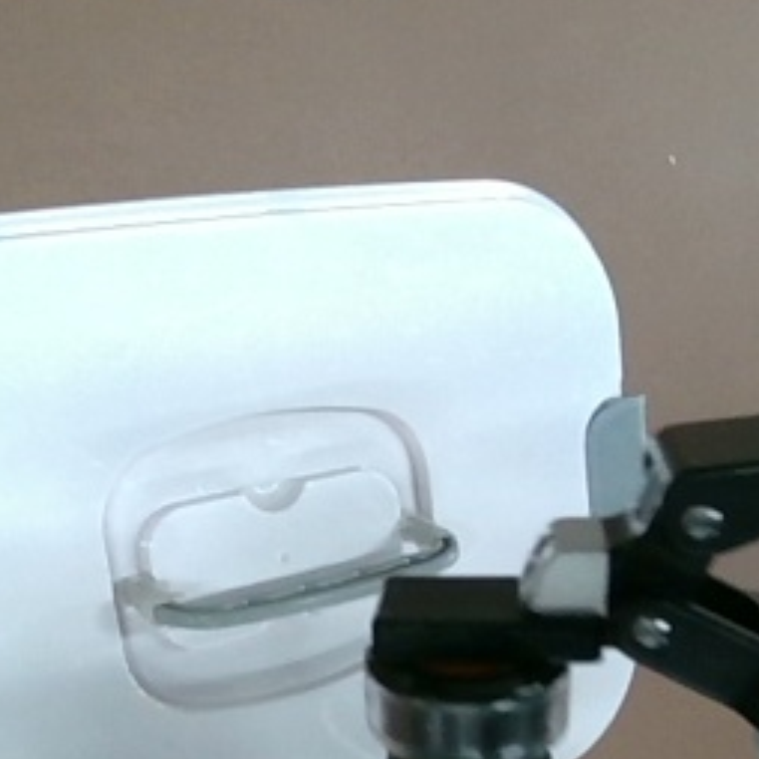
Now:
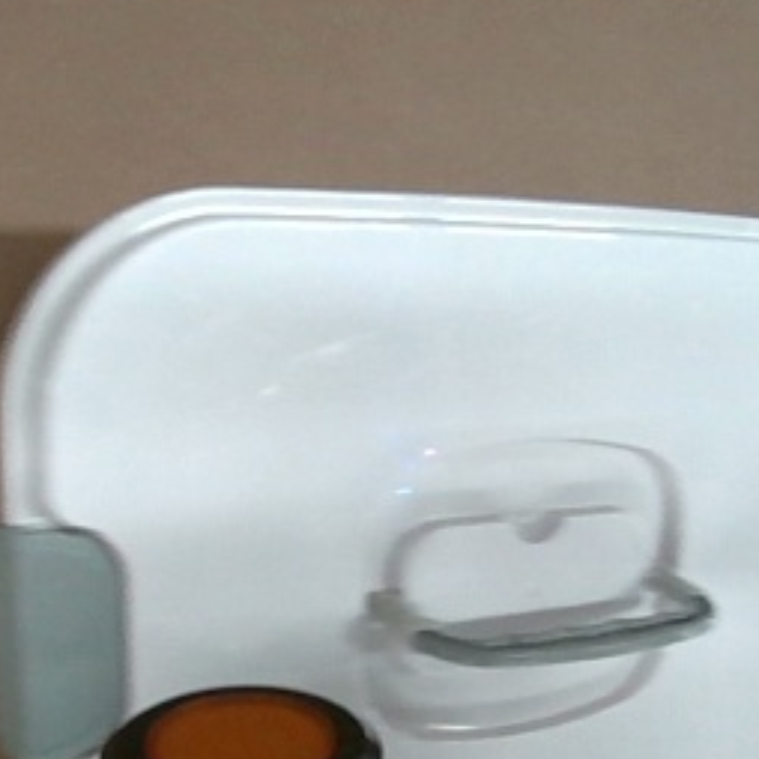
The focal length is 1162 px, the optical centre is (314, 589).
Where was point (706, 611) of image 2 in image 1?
[448, 548]
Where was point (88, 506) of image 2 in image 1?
out of view
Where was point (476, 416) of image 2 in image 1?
[190, 400]
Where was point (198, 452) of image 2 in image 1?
out of view
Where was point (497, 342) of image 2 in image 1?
[196, 329]
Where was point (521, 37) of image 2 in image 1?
[246, 52]
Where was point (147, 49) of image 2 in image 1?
out of view
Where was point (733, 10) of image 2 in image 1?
out of view
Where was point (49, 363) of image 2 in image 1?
out of view
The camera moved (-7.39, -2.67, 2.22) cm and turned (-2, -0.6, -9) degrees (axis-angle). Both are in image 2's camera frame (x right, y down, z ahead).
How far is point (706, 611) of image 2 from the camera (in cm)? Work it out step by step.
Same point in image 1: (448, 548)
Lens distortion: small
Corrected for the turn = (448, 548) rotated by (2, 0.6, 9) degrees = (468, 530)
Parallax in x = 468 - 706 = -238 px
Pixels from centre = 468 - 314 = 154 px
Depth = (focal length × move right - pixels from centre × move ahead) / parallax = (1162 × (-7.39) - 154 × 2.22) / (-238) = (-8587.18 - 341.88) / (-238) = -8929.06 / (-238) = 37.5 cm
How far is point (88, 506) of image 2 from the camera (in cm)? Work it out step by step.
Same point in image 1: out of view, so can't triangulate
Estimated depth ≈ 30.3 cm
